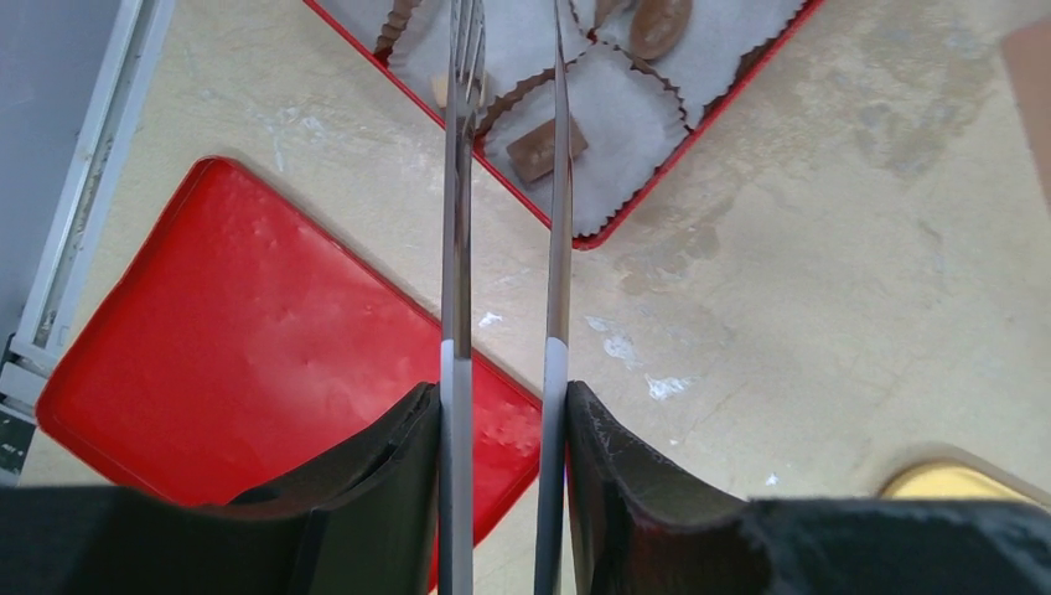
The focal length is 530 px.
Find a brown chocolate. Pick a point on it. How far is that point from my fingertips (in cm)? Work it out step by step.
Where the fingertips would meet: at (505, 392), depth ≈ 14.8 cm
Brown chocolate: at (662, 27), depth ≈ 24.6 cm
Ahead = object depth − fingertip depth = 24.6 − 14.8 = 9.8 cm
Right of the fingertips ≈ 6.8 cm
Down from the fingertips ≈ -15.2 cm
Straight-line distance = √(ahead² + right² + down²) = √(9.8² + 6.8² + (-15.2)²) = 19.3 cm
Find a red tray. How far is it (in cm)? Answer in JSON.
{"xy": [253, 346], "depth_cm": 30.2}
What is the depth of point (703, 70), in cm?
26.0
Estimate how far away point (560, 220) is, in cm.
15.1
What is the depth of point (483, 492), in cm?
31.5
